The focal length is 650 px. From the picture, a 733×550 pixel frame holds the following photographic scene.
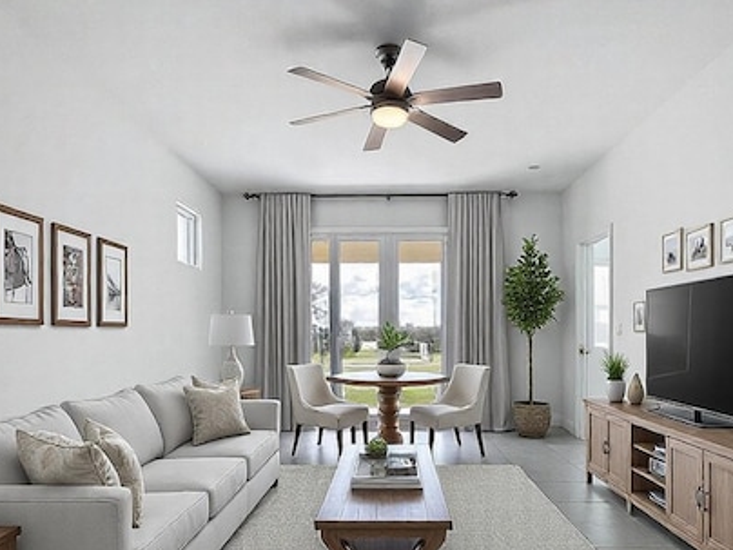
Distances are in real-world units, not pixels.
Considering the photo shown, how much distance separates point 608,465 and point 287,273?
4282 millimetres

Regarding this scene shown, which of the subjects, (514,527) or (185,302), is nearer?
(514,527)

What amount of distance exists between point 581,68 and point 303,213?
4108 mm

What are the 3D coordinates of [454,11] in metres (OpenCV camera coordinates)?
(0.45, -1.31, 3.39)

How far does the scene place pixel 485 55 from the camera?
3.91 metres

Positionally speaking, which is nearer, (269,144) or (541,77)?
(541,77)

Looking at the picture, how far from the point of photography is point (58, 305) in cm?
386

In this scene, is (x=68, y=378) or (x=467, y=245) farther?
(x=467, y=245)

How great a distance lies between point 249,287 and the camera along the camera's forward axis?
7.70 metres

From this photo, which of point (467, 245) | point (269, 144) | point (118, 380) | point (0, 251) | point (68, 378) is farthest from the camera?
point (467, 245)

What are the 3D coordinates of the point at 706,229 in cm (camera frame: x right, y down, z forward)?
(207, -27, 391)

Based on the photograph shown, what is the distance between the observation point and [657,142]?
4751 millimetres

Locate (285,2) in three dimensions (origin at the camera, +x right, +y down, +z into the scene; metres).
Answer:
(-0.39, -1.31, 3.34)

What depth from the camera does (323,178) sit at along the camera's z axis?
699cm

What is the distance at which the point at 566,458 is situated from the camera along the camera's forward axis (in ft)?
18.7

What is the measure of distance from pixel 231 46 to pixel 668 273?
10.5 ft

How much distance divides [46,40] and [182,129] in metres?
1.64

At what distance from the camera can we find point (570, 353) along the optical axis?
280 inches

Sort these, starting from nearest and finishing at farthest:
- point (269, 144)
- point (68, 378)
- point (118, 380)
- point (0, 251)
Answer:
1. point (0, 251)
2. point (68, 378)
3. point (118, 380)
4. point (269, 144)

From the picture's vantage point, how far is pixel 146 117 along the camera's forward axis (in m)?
4.99

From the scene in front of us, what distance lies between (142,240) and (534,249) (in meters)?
4.08

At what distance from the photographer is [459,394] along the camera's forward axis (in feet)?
20.9

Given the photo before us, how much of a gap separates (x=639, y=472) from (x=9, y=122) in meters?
4.00
